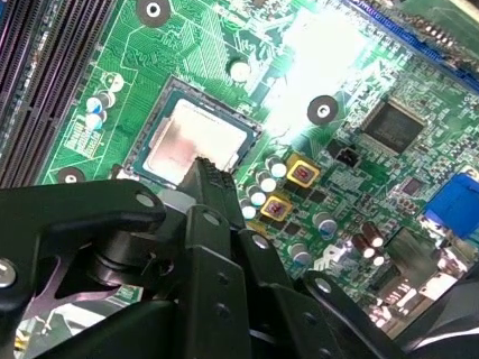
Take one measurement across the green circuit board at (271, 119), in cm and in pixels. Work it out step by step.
Physical size ≈ 15.2 cm
Endpoints: (101, 44), (435, 192)
Size in pixels = √((435 - 101)² + (192 - 44)²) = 365 px
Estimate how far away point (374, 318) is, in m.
0.224
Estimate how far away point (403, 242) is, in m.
0.198
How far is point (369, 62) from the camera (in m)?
0.164
